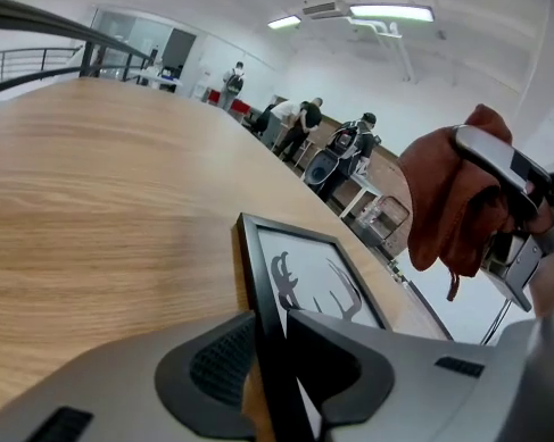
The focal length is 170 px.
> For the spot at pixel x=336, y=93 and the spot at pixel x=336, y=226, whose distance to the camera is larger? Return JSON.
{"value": "spot at pixel x=336, y=93"}
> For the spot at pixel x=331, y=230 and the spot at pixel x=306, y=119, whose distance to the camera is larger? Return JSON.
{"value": "spot at pixel x=306, y=119"}
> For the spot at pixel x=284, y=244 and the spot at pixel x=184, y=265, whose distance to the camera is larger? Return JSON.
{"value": "spot at pixel x=284, y=244"}
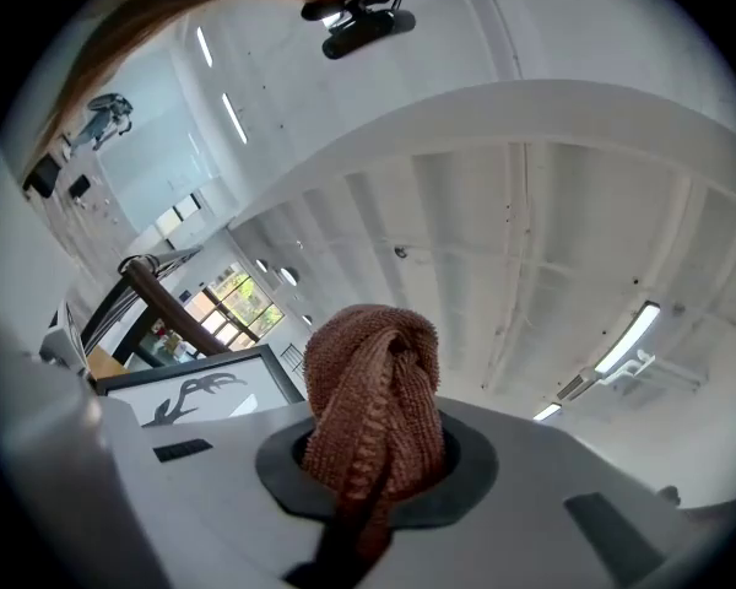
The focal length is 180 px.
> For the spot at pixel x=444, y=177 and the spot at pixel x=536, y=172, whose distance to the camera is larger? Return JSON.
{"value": "spot at pixel x=444, y=177"}
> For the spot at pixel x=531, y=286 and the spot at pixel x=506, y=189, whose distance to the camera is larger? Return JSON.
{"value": "spot at pixel x=531, y=286"}
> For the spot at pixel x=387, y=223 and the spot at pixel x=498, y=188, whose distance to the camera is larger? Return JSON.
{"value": "spot at pixel x=387, y=223"}
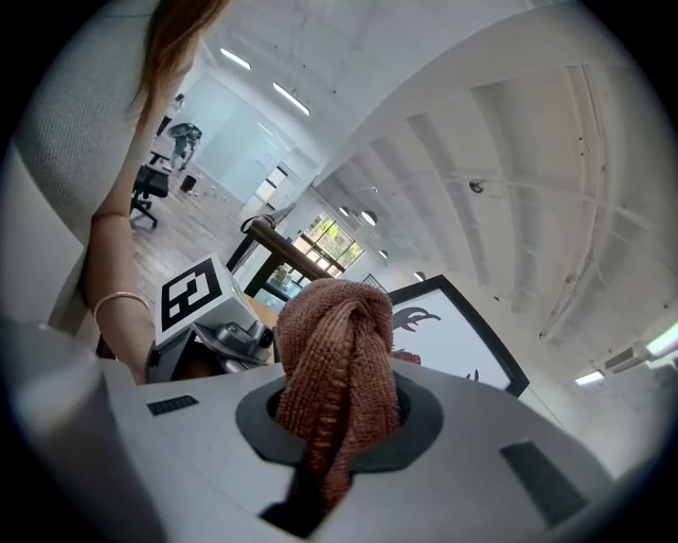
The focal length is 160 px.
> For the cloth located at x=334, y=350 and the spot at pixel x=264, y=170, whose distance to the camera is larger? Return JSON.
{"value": "spot at pixel x=264, y=170"}
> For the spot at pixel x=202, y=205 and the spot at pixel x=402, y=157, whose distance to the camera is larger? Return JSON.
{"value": "spot at pixel x=402, y=157"}
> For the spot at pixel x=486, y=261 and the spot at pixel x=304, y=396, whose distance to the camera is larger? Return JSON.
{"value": "spot at pixel x=486, y=261"}
